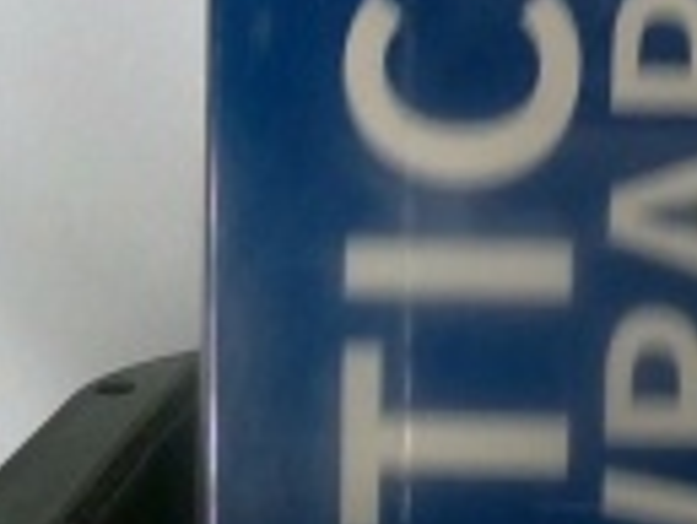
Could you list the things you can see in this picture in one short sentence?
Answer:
I can see a blue item with pale lettering, a dark rounded part at the lower left, and a plain light grey background.
How do point [99, 89] and point [688, 359] compare, which is closer to the camera?
Answer:
point [688, 359]
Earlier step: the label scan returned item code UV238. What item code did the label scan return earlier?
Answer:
UV238
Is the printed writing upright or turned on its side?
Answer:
Turned on its side
The box at [597, 402] is how far from the camera? Give it in cm.
Answer:
6.8 cm
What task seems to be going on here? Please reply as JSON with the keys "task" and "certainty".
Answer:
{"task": "unclear; the camera is very close to a blue item with large pale lettering, perhaps to handle or inspect it", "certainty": "low"}
